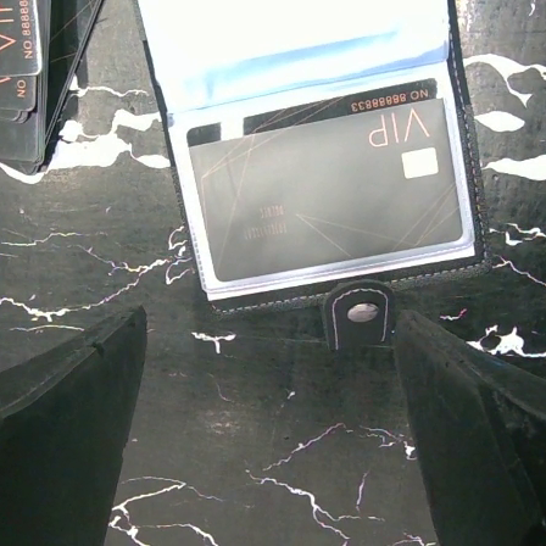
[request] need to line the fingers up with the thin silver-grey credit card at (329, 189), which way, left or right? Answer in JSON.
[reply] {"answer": "right"}
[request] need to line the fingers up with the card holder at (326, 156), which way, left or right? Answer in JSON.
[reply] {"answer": "right"}
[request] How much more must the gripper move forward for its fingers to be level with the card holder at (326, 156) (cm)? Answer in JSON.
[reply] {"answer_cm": 5.6}
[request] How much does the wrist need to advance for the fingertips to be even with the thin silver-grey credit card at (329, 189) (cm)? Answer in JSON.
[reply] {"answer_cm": 4.9}
